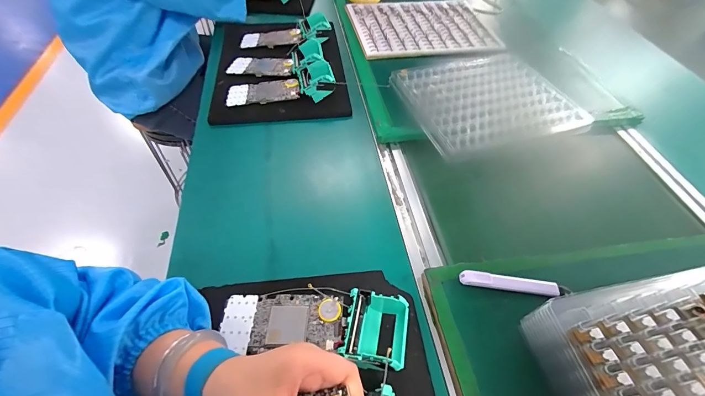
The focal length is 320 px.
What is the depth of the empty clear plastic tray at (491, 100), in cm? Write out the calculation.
Edge pixels: (389, 78), (593, 121)
Physical size across the view: about 38.0 cm
Size in the image = sqrt((593 - 389)^2 + (121 - 78)^2) = 208 px
Distance from the camera = focal length * physical size / size in the image = 320 * 38.0 / 208 = 58.5 cm
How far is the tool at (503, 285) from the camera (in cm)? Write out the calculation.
Edge pixels: (458, 276), (560, 290)
Physical size across the view: about 11.7 cm
Size in the image = sqrt((560 - 458)^2 + (290 - 276)^2) = 103 px
Distance from the camera = focal length * physical size / size in the image = 320 * 11.7 / 103 = 36.3 cm
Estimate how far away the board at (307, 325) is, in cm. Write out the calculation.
Edge pixels: (224, 310), (407, 334)
Physical size across the view: about 19.6 cm
Size in the image = sqrt((407 - 224)^2 + (334 - 310)^2) = 185 px
Distance from the camera = focal length * physical size / size in the image = 320 * 19.6 / 185 = 33.9 cm
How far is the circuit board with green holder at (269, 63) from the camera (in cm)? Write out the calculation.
Edge pixels: (226, 73), (321, 49)
Physical size across the view: about 19.6 cm
Size in the image = sqrt((321 - 226)^2 + (73 - 49)^2) = 98 px
Distance from the camera = focal length * physical size / size in the image = 320 * 19.6 / 98 = 64.0 cm
